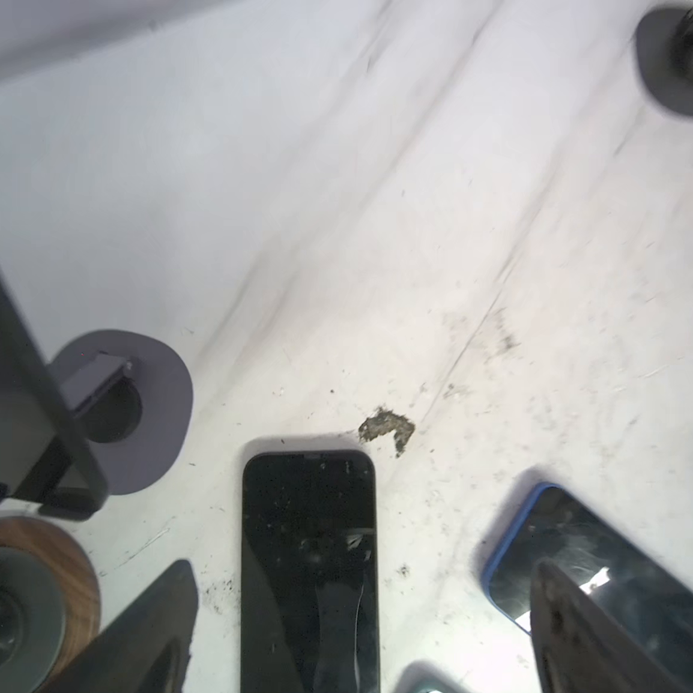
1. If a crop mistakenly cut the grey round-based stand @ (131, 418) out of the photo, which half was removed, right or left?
Left
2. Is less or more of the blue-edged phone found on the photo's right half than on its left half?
More
